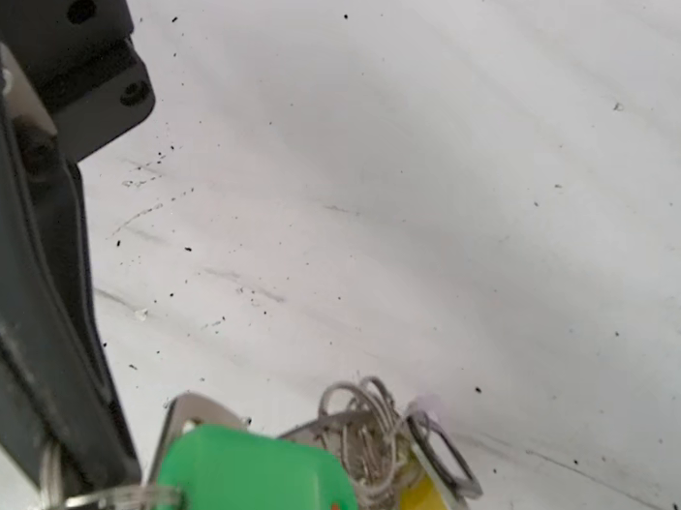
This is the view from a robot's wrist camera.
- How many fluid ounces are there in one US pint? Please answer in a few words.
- 16 fluid ounces
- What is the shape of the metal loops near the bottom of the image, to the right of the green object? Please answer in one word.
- Round
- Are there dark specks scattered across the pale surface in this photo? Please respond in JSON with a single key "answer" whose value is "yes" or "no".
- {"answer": "yes"}
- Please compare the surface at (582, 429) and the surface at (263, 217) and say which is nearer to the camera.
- That would be the surface at (582, 429).
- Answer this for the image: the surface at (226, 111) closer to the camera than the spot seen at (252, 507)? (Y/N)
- N.
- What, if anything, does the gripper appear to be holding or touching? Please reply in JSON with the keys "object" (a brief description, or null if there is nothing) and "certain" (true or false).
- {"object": "a green object beside metal rings", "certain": false}
